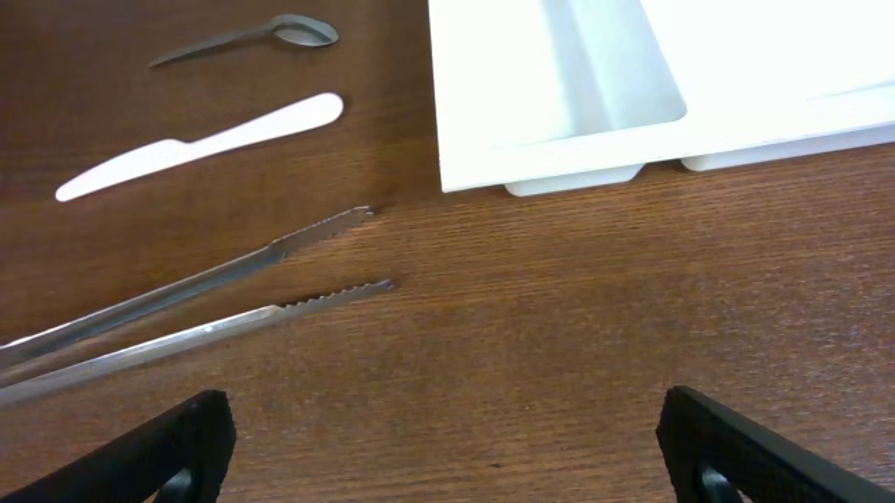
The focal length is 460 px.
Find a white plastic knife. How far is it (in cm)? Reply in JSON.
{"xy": [309, 113], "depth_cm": 25.6}
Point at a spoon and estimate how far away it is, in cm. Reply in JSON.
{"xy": [305, 32], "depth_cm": 28.8}
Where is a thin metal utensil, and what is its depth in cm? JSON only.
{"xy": [269, 315], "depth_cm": 20.3}
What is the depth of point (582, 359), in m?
0.173
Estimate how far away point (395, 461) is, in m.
0.168
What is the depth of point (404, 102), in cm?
25.1
